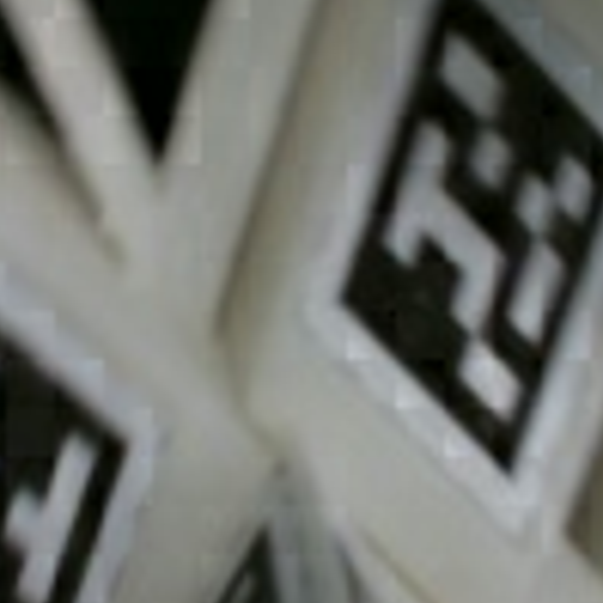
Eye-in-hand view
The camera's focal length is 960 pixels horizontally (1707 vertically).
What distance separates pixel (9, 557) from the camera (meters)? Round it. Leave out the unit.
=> 0.09
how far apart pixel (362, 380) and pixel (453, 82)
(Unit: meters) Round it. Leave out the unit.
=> 0.02
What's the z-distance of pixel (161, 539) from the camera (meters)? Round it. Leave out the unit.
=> 0.09
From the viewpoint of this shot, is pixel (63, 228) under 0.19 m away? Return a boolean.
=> true
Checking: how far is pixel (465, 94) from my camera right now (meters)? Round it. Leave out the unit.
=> 0.09
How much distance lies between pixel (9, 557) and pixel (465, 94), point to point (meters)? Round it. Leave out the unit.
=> 0.05
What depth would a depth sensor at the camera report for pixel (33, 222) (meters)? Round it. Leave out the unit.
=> 0.09
